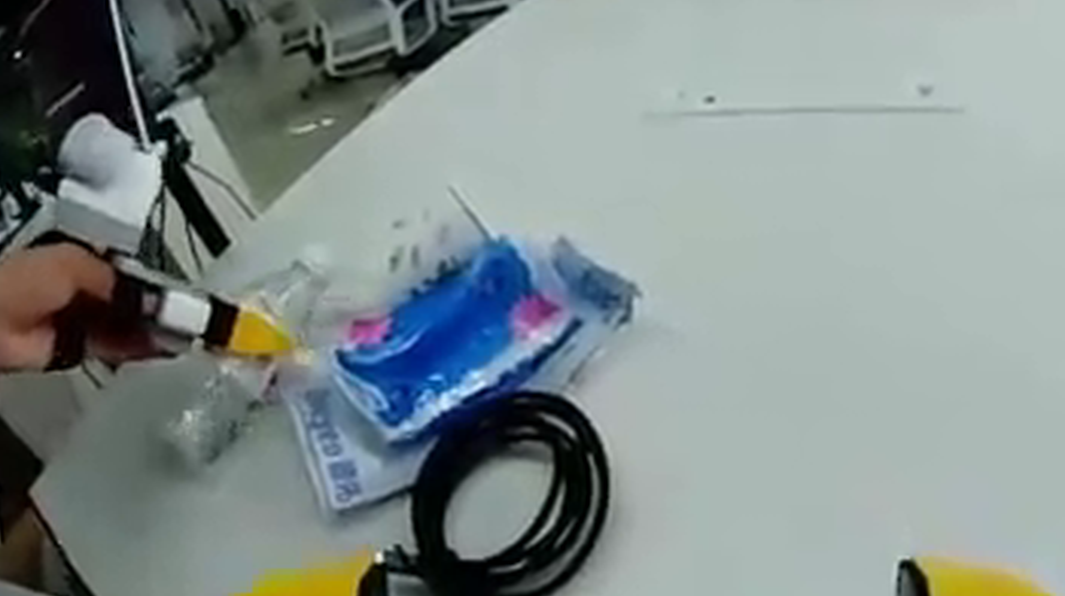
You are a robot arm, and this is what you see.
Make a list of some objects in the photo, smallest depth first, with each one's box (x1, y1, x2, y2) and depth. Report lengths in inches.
1. blue plastic package: [286, 237, 639, 514]; 12.5 in
2. blue plastic package: [332, 237, 581, 444]; 14.2 in

